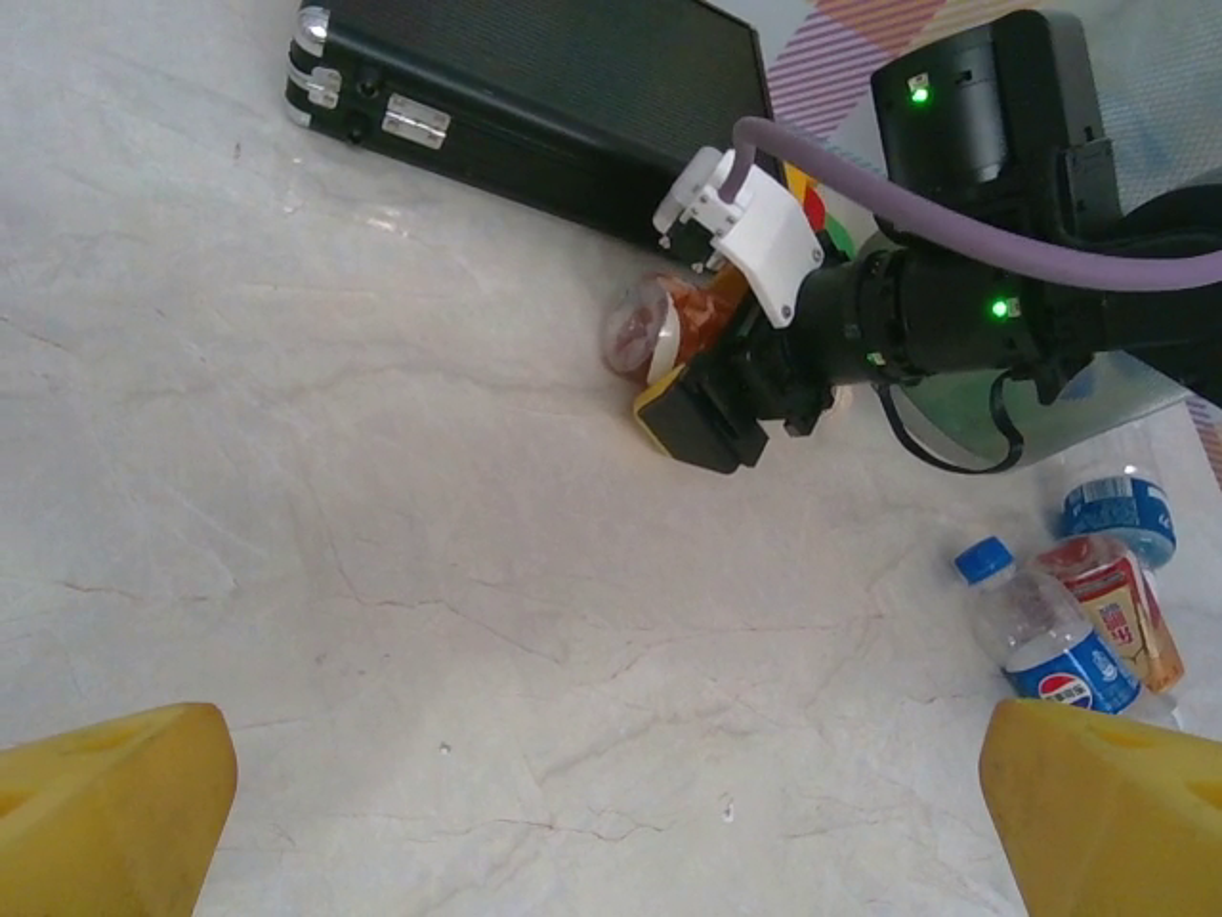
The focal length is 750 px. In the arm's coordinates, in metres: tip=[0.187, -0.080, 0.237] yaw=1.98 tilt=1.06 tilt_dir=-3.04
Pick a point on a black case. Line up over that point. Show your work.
Black case: pixel (569, 106)
Going straight down, the gripper lands at: (308, 845)
Offset right in the image: about 0.061 m
Offset up in the image: about 0.358 m
Image right, in the arm's axes = (cos(yaw), sin(yaw)) = (cos(1.98), sin(1.98)) = (-0.398, 0.917)
Image up, in the arm's axes = (-sin(yaw), cos(yaw)) = (-0.917, -0.398)
Move = offset right * image right + offset up * image up = 0.061 * (-0.398, 0.917) + 0.358 * (-0.917, -0.398) = (-0.353, -0.087) m
Target = tip + move = (0.187, -0.080) + (-0.353, -0.087) = (-0.166, -0.167) m
Length of the move = sqrt((-0.353)^2 + (-0.087)^2) = 0.364 m
Lined up before moving (within 0.02 m)? 0.364 >= 0.02, so no
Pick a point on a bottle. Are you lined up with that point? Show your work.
Bottle: pixel (1033, 629)
Going straight down, the gripper lands at: (308, 845)
Offset right in the image: about 0.379 m
Offset up in the image: about 0.117 m
Image right, in the arm's axes = (cos(yaw), sin(yaw)) = (cos(1.98), sin(1.98)) = (-0.398, 0.917)
Image up, in the arm's axes = (-sin(yaw), cos(yaw)) = (-0.917, -0.398)
Move = offset right * image right + offset up * image up = 0.379 * (-0.398, 0.917) + 0.117 * (-0.917, -0.398) = (-0.258, 0.301) m
Target = tip + move = (0.187, -0.080) + (-0.258, 0.301) = (-0.071, 0.221) m
Length of the move = sqrt((-0.258)^2 + 0.301^2) = 0.396 m
Lined up (within 0.02 m)? 0.396 >= 0.02, so no
